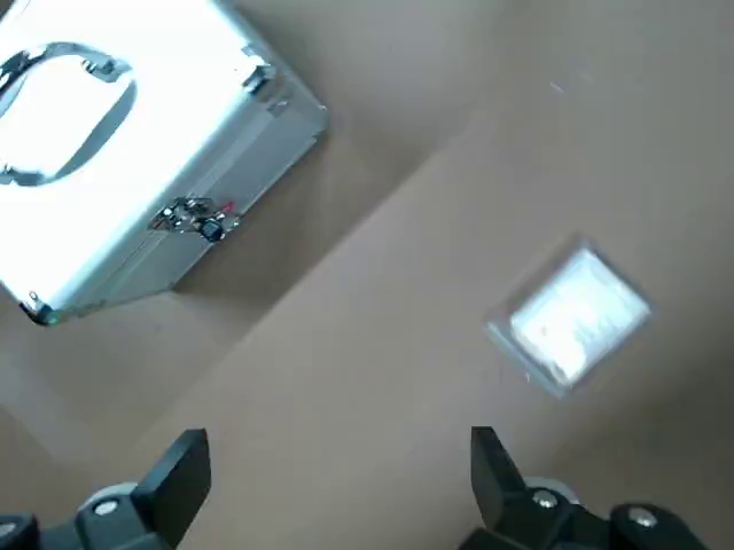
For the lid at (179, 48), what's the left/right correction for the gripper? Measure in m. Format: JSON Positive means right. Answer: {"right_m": -0.109}
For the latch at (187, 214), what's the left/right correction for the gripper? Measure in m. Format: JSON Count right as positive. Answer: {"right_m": -0.124}
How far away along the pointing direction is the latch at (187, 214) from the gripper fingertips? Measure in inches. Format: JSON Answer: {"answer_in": 6.9}
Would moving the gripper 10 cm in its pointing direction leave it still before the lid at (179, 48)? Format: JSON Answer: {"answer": true}
